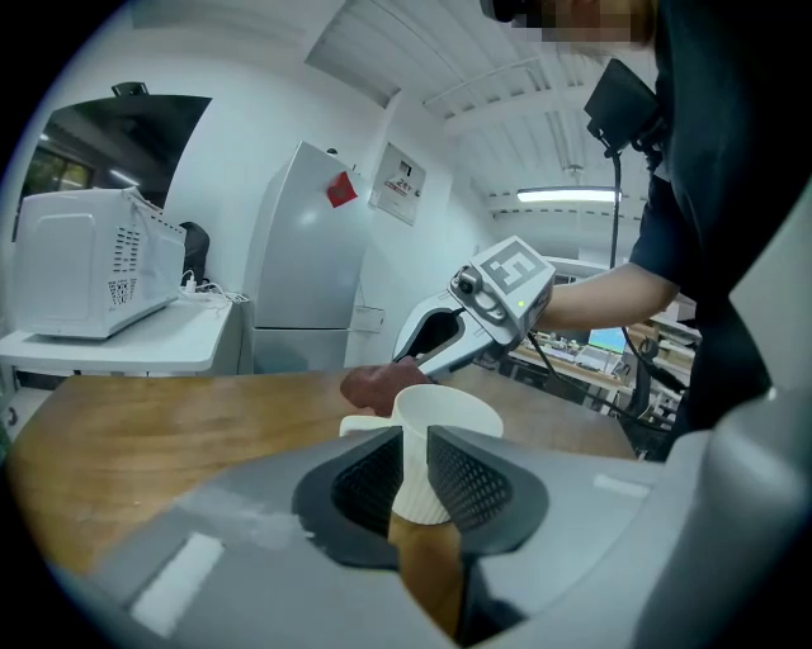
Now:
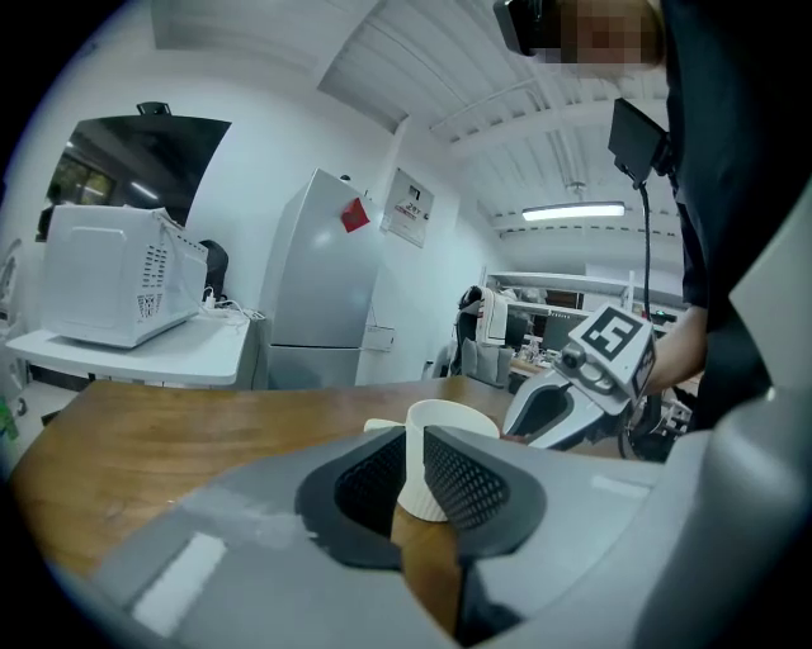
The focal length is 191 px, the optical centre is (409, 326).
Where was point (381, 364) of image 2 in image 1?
[370, 345]
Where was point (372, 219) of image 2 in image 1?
[360, 195]
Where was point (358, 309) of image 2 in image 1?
[345, 289]
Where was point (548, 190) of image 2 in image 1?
[545, 172]
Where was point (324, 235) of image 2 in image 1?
[309, 211]
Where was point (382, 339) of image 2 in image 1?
[371, 319]
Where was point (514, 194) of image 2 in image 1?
[509, 174]
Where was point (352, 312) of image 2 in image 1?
[339, 292]
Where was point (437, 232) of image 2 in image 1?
[428, 210]
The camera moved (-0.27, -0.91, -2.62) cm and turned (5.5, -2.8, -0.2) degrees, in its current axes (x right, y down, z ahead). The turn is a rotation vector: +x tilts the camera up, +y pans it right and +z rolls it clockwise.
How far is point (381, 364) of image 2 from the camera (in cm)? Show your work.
Match in image 1: (370, 345)
Lens distortion: small
Without the rotation = (370, 345) rotated by (-5.5, 2.8, 0.2) degrees = (379, 363)
Shift in x = 379 - 381 = -2 px, too small to triangulate
Depth by eye ~ 152.7 cm
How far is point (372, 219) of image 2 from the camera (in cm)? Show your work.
Match in image 1: (360, 195)
Lens distortion: too large to triangulate
Depth by eye ~ 91.5 cm
